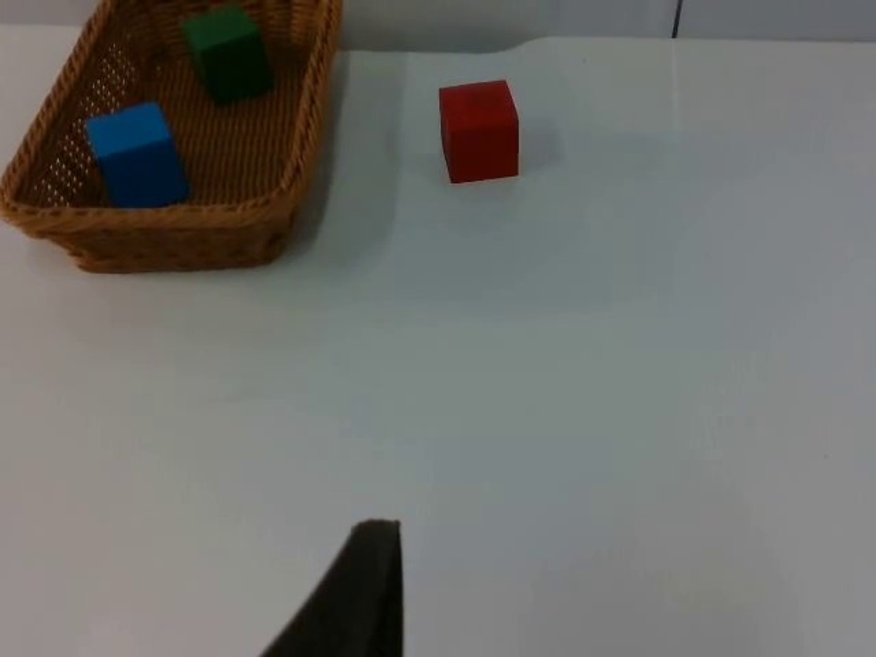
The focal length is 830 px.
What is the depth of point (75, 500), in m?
0.452
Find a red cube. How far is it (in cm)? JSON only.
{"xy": [479, 112], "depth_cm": 57.9}
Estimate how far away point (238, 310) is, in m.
0.538
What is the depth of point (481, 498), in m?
0.439
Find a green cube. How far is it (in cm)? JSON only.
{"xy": [226, 47], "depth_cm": 63.3}
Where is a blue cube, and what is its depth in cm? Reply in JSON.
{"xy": [132, 143], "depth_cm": 55.2}
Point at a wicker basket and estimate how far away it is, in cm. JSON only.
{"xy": [248, 153], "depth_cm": 62.4}
